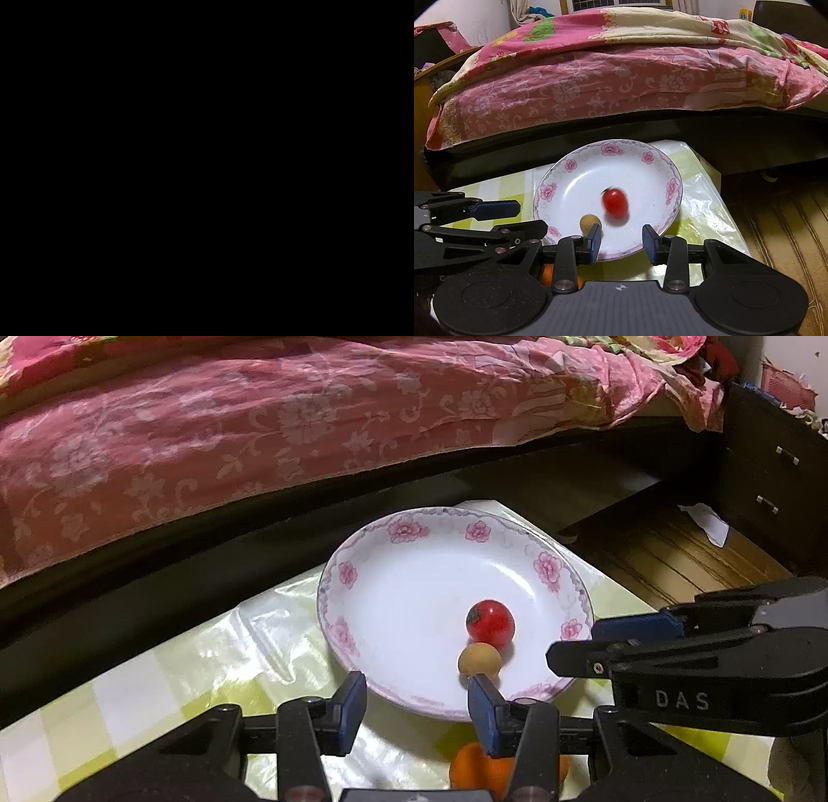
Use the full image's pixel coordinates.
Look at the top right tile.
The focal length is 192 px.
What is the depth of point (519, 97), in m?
0.252
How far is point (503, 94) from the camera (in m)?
0.249
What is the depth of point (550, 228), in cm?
20.4
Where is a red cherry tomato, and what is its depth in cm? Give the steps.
Location: (615, 203)
Edges: (612, 188), (617, 220)
Apparent size = √((617 - 612)² + (220 - 188)²) = 32 px
Actual size ≈ 3.7 cm
Depth = focal length × actual size / apparent size = 192 × 3.7 / 32 = 22.2 cm
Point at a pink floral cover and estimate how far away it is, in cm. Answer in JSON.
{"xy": [621, 77], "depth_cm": 25.1}
